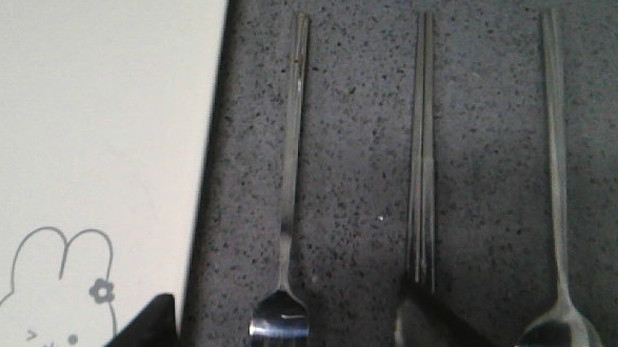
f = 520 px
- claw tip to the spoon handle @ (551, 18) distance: 21.5 cm
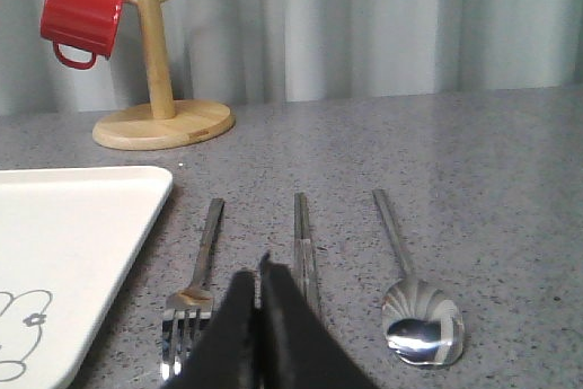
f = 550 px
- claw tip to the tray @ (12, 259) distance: 28.3 cm
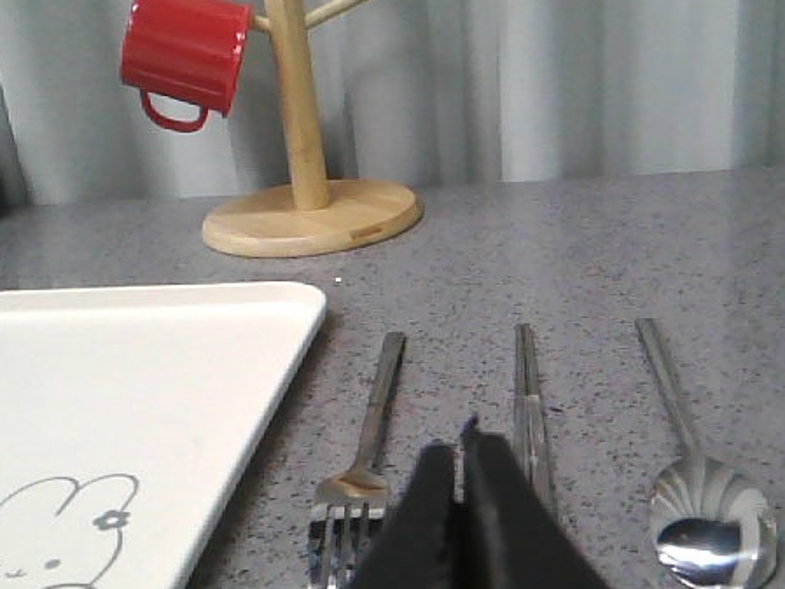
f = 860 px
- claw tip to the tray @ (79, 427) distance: 28.3 cm
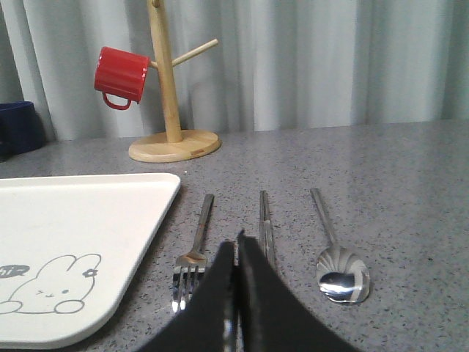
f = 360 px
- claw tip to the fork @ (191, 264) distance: 15.6 cm
